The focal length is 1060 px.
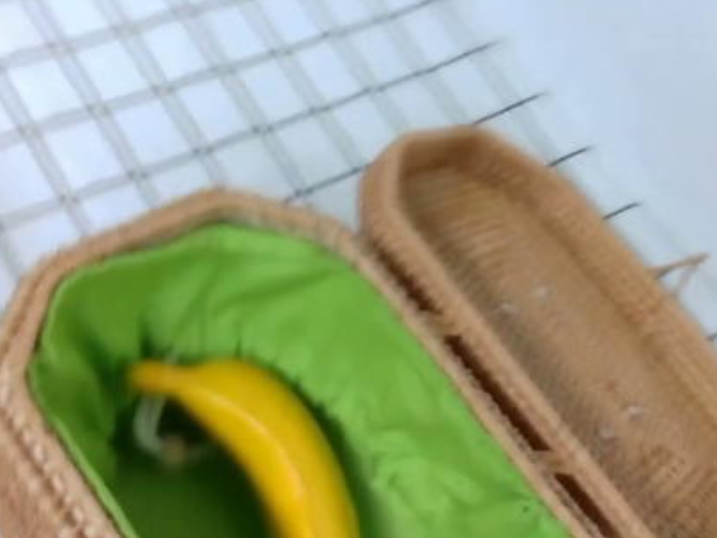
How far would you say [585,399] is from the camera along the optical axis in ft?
1.917

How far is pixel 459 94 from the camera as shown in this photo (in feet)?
2.281

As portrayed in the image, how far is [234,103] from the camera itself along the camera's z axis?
64.6 centimetres

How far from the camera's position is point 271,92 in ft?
2.164

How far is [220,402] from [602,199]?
0.317 m

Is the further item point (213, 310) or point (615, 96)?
point (615, 96)

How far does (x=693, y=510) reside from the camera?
56.5 cm

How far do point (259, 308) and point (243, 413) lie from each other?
48 millimetres

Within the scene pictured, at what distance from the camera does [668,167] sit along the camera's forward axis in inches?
26.04

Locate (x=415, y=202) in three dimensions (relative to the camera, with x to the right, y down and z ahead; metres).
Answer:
(0.033, -0.039, 0.621)

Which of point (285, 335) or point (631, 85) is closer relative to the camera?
point (285, 335)

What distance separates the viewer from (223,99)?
0.646 metres

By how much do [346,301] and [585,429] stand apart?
177 millimetres

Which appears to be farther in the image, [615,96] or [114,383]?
[615,96]

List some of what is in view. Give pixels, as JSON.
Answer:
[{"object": "basket", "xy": [11, 452]}]

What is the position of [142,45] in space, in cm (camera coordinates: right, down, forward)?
(-13.1, -13.7, 65.4)

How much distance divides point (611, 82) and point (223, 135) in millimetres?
249

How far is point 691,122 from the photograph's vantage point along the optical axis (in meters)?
0.636
